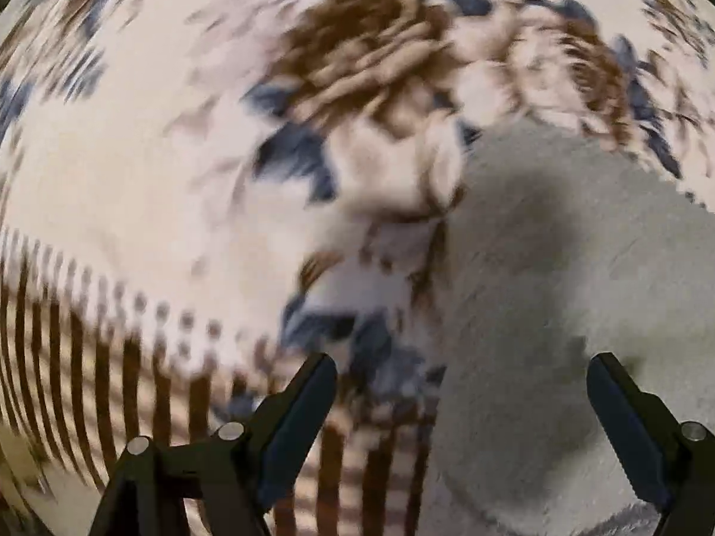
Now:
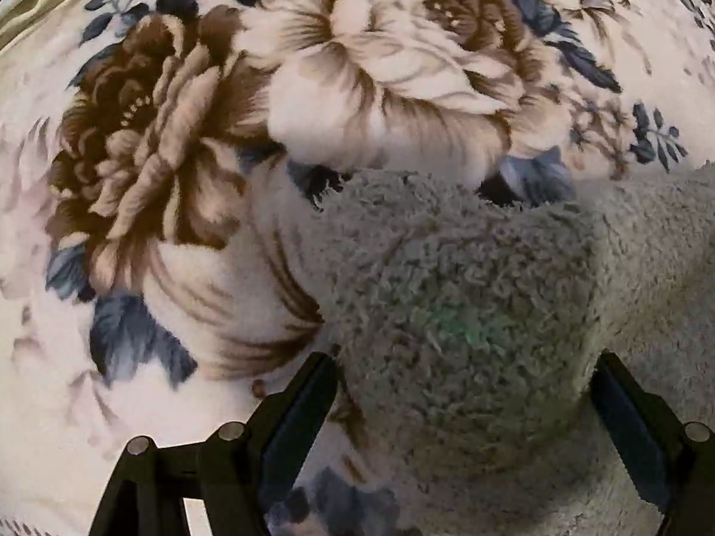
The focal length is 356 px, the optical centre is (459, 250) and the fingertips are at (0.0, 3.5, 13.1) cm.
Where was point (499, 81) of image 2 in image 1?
[600, 135]
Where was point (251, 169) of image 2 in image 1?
[434, 109]
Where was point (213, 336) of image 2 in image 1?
[360, 187]
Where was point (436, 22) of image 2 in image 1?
[573, 82]
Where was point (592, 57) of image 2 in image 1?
[669, 148]
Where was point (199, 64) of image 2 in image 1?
[422, 33]
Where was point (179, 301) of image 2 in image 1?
[350, 155]
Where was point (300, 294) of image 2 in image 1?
[428, 192]
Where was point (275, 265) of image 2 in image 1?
[423, 167]
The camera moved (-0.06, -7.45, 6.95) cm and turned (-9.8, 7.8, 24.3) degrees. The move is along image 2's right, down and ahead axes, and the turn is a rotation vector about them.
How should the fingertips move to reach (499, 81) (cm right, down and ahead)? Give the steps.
In image 1: (600, 135)
Lens distortion: too large to triangulate
Depth by eye ≈ 18.4 cm
Right of the camera ≈ 2.2 cm
Down from the camera ≈ -9.6 cm
Offset = (right, down, depth) - fingertips = (2.2, -9.6, 18.4) - (0.0, 3.5, 13.1) = (2.2, -13.1, 5.3) cm
If I closed now, would that point be between the fingertips? no
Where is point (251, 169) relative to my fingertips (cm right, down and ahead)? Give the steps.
In image 1: (434, 109)
Lens distortion: significant, but it mostly cancels in the depth
With the camera's turn undone = (434, 109) rotated by (9.8, -7.8, -24.3) degrees = (305, 66)
Shift in y = 66 - 169 = -103 px
Pixels from centre = 66 - 250 = -184 px
Depth = (focal length * move down - pixels from centre * move ahead) / shift = (356 * (-7.45) - (-184) * 6.95) / (-103) = (-2652.2 - (-1278.8)) / (-103) = -1373.4 / (-103) = 13.3 cm
Right of the camera ≈ -9.1 cm
Down from the camera ≈ -3.5 cm
Offset = (right, down, depth) - fingertips = (-9.1, -3.5, 13.3) - (0.0, 3.5, 13.1) = (-9.1, -7.0, 0.2) cm
If I closed now, would that point be between the fingertips? no
